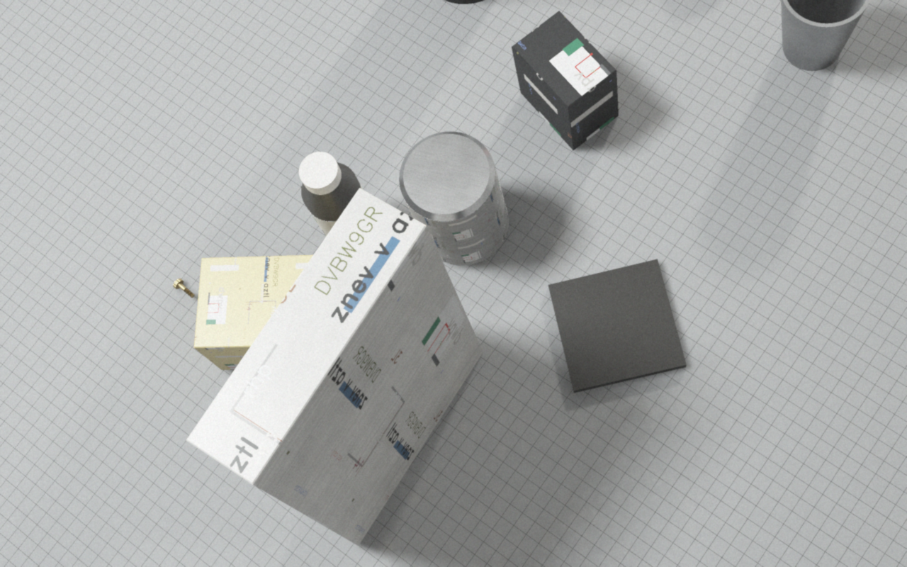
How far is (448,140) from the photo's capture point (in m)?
0.975

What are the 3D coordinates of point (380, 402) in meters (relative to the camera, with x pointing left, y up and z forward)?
(0.049, -0.080, 0.860)

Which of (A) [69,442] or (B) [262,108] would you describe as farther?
(B) [262,108]

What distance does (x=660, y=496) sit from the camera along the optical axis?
977 mm

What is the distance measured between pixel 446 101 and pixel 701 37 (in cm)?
22.5

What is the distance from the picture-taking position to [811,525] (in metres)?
0.954

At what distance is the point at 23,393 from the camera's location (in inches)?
42.46

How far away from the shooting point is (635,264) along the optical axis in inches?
40.56

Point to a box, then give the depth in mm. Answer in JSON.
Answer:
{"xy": [566, 80], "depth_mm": 1007}

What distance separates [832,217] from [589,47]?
23.9 cm

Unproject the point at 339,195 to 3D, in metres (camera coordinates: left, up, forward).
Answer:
(0.088, 0.068, 0.986)

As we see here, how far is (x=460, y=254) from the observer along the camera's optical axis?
1027mm

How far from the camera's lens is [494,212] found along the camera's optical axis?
992 millimetres

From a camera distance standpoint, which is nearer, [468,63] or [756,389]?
[756,389]

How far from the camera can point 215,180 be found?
43.96 inches

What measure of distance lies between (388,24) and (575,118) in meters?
0.218

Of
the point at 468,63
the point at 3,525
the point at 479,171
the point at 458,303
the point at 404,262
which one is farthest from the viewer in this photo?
the point at 468,63

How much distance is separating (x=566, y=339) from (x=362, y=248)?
0.982 feet
